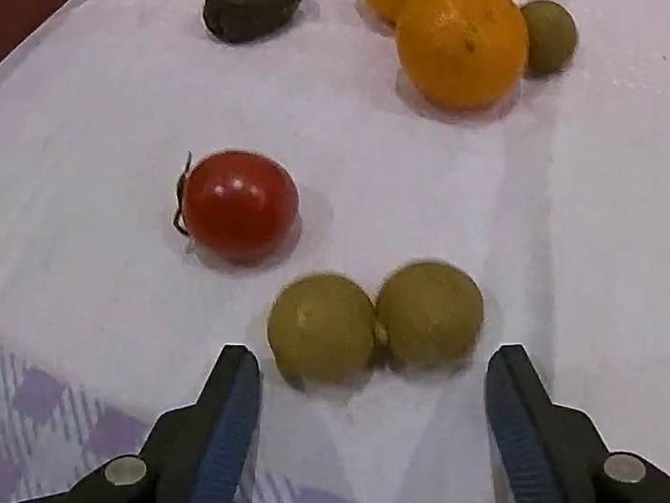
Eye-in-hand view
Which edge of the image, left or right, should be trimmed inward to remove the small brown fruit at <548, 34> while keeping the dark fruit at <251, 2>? right
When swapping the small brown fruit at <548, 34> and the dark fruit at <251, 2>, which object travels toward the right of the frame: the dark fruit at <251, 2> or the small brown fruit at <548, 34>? the dark fruit
